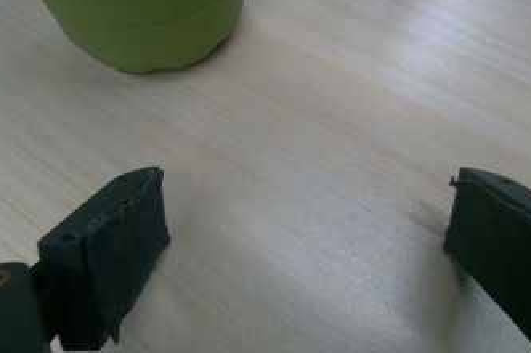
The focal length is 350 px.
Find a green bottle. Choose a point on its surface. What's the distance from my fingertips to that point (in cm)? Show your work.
Where the fingertips would meet: at (301, 187), depth ≈ 11.2 cm
Green bottle: at (148, 18), depth ≈ 10.5 cm
Forward = object depth - fingertip depth = 10.5 - 11.2 = -0.7 cm
Right of the fingertips ≈ -4.7 cm
Down from the fingertips ≈ -5.2 cm
Distance = sqrt(forward^2 + right^2 + down^2) = sqrt((-0.7)^2 + (-4.7)^2 + (-5.2)^2) = 7.0 cm
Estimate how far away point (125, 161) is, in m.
0.115
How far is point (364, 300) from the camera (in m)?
0.096
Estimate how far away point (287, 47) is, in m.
0.140
